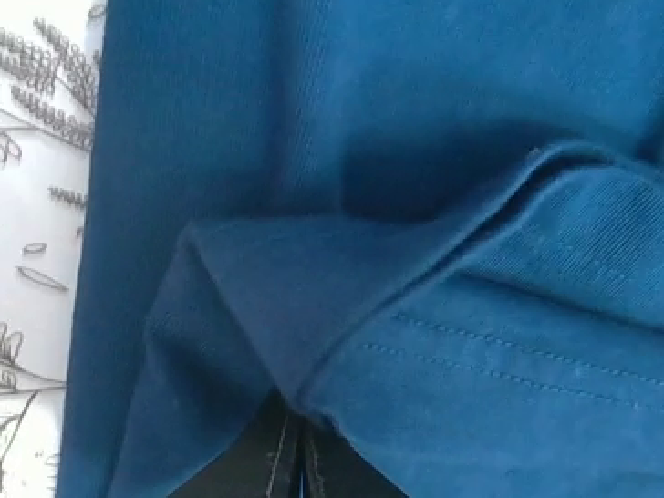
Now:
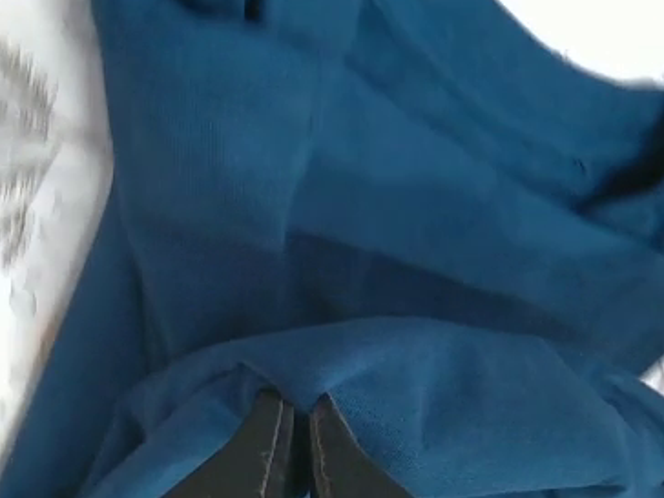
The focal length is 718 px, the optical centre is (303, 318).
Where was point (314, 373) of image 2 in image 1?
moved
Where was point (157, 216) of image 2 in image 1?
[145, 482]
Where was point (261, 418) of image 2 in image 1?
on the gripper
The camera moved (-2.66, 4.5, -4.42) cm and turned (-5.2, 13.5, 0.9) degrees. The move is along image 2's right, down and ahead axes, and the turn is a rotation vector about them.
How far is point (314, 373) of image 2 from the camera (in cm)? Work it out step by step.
Match in image 1: it moved, so can't triangulate
Depth by eye ≈ 14.4 cm
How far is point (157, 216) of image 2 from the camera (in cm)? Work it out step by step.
Match in image 1: (145, 482)
Lens distortion: small
Without the rotation = (145, 482) rotated by (5.2, -13.5, -0.9) degrees = (-39, 429)
Parallax in y = 429 − 216 = 213 px
Pixels from centre = 429 − 318 = 111 px
Depth = (focal length × move down − pixels from centre × move ahead) / parallax = (718 × 4.5 − 111 × (-4.42)) / 213 = (3231 − (-490.62)) / 213 = 3721.62 / 213 = 17.5 cm
